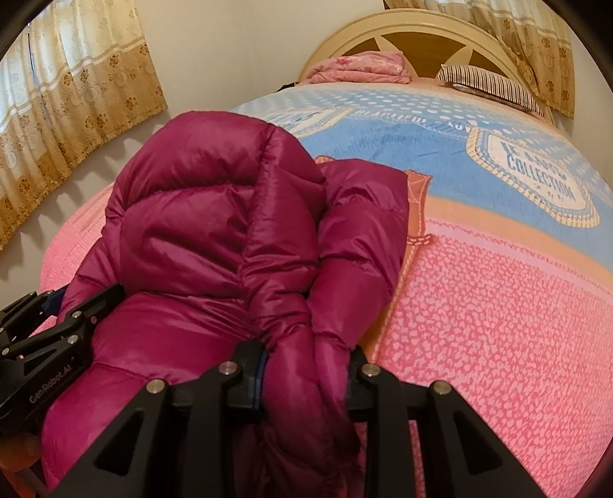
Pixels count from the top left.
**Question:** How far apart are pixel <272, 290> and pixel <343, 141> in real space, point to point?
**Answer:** ~33.0 centimetres

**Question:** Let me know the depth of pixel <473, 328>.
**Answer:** ~12.5 centimetres

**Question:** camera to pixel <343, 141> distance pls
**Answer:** ~35.3 centimetres

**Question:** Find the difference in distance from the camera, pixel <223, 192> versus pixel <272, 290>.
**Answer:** ~2.7 centimetres

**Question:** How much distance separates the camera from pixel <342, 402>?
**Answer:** ~6.4 centimetres

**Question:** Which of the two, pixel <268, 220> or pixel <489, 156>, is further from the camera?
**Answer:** Pixel <489, 156>

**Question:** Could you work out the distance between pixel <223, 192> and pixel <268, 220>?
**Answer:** ~3.5 centimetres

